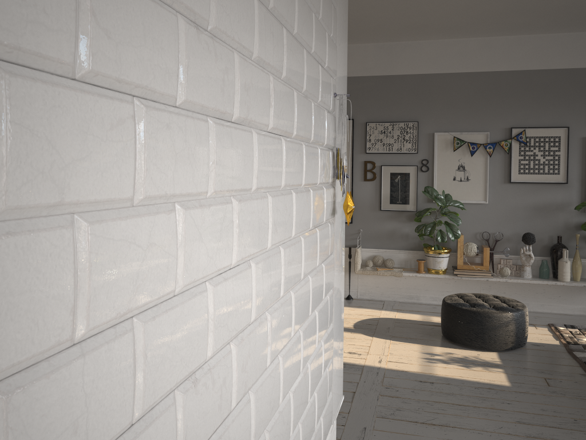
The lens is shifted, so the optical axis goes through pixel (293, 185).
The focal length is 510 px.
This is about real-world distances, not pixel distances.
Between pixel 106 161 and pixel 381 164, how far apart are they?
557cm

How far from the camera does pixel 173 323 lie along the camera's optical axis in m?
0.63

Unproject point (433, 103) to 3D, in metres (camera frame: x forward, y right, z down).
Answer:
(5.76, 1.60, -0.92)

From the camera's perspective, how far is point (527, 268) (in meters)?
5.36

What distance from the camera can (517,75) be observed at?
553 centimetres

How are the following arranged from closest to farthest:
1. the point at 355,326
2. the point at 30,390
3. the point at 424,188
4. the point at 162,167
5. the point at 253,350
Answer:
1. the point at 30,390
2. the point at 162,167
3. the point at 253,350
4. the point at 355,326
5. the point at 424,188

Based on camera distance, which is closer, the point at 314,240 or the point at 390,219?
the point at 314,240

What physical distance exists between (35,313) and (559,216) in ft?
19.4

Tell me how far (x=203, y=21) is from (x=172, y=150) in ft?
0.68

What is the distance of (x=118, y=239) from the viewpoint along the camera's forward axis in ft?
1.67

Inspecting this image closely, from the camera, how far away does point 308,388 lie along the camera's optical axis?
137cm

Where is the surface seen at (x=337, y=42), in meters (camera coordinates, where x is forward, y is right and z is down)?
(1.74, 0.15, -0.49)

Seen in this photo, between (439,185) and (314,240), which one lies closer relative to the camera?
(314,240)

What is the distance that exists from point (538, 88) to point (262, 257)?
17.7 feet

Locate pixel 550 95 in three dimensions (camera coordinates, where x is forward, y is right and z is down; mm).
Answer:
(5453, 2770, -962)

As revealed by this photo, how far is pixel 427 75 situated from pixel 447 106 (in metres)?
0.42

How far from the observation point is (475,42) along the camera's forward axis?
5631mm

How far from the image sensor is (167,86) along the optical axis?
60 cm

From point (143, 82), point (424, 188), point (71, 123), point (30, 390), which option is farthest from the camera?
point (424, 188)

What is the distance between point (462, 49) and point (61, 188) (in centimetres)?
584

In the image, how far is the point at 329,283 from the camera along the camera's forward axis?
5.47 feet

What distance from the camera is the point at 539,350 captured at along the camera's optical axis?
4268 mm

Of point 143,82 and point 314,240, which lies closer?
point 143,82
